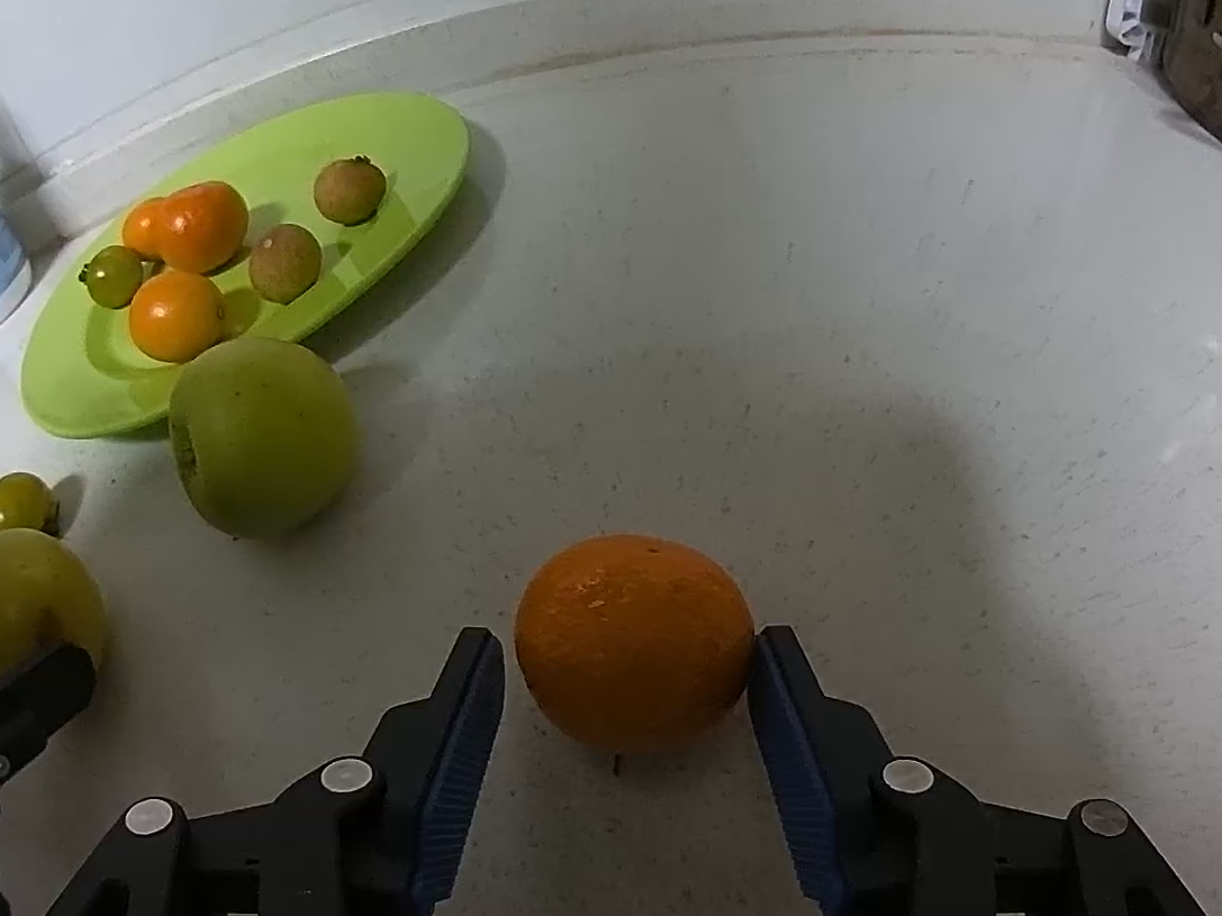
Depth estimate for the green plate at pixel column 87, row 381, please.
205 mm from the camera.
Can you measure the orange at pixel column 630, row 629 to the yellow-green round fruit at pixel column 37, row 508?
Around 205 mm, point to point.
Ignore everything else; how wide is the orange at pixel column 630, row 629?
Somewhere near 38 mm.
I want to know how far the green apple at pixel column 262, row 411 is from the green plate at pixel column 87, row 381.
My estimate is 144 mm.
The orange at pixel column 630, row 629 is how far from the camera?
102 mm from the camera.
